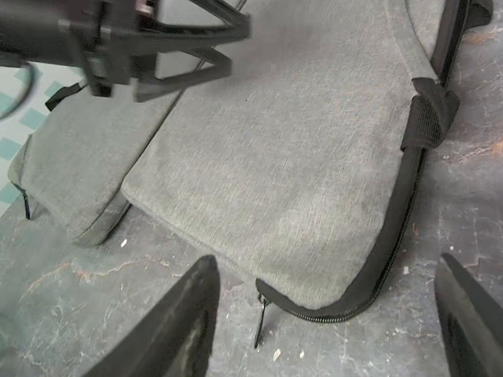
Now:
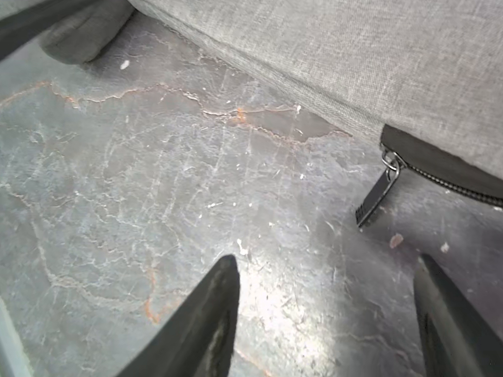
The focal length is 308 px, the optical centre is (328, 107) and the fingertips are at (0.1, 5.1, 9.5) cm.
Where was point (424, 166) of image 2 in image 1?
[272, 302]
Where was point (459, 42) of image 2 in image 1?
[287, 225]
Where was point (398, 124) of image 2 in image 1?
[260, 277]
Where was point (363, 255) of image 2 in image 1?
[258, 369]
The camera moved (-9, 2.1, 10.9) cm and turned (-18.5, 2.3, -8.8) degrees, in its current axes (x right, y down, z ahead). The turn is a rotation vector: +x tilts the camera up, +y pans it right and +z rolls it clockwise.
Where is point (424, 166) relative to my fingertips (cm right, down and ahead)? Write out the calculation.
Match in image 1: (272, 302)
Lens distortion: small
Without the rotation = (272, 302) rotated by (18.5, -2.3, 8.8) degrees = (248, 174)
Shift in x = 248 - 424 = -176 px
Pixels from centre = 248 - 328 = -80 px
Depth = (focal length * move right - pixels from centre * move ahead) / shift = (308 * (-9) - (-80) * 10.9) / (-176) = (-2772 - (-872)) / (-176) = -1900 / (-176) = 10.8 cm
Right of the camera ~ 3.4 cm
Down from the camera ~ 1.9 cm
From the fingertips = (right, down, depth) - fingertips = (3.4, 1.9, 10.8) - (0.1, 5.1, 9.5) = (3.3, -3.2, 1.3) cm
Would closing now pinch that exact spot? no
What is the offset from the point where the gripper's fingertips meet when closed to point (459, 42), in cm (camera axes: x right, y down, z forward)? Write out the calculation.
Match in image 1: (287, 225)
Lens distortion: small
Without the rotation = (287, 225) rotated by (18.5, -2.3, 8.8) degrees = (268, 113)
Shift in x = 268 - 459 = -191 px
Pixels from centre = 268 - 328 = -60 px
Depth = (focal length * move right - pixels from centre * move ahead) / shift = (308 * (-9) - (-60) * 10.9) / (-191) = (-2772 - (-654)) / (-191) = -2118 / (-191) = 11.1 cm
Right of the camera = (x - centre x) * depth / focal length = (459 - 328) * 11.1 / 308 = 4.7 cm
Down from the camera = (y - centre y) * depth / focal length = (42 - 107) * 11.1 / 308 = -2.3 cm
From the fingertips = (right, down, depth) - fingertips = (4.7, -2.3, 11.1) - (0.1, 5.1, 9.5) = (4.6, -7.4, 1.6) cm
Would closing now pinch that exact spot? no
